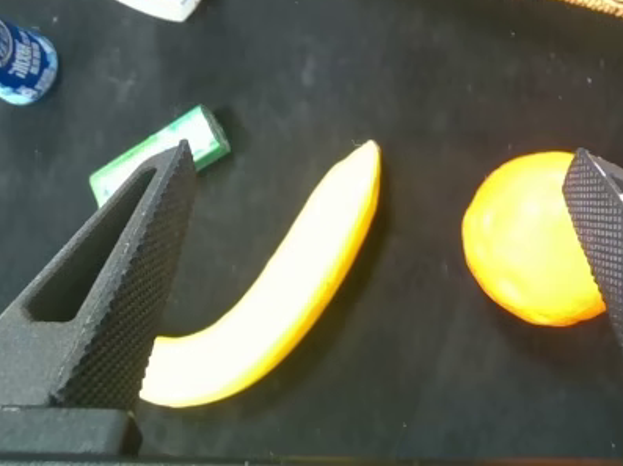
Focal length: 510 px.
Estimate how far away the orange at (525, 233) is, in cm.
20.5
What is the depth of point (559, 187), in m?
0.20
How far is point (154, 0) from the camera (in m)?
0.29
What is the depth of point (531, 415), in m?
0.23
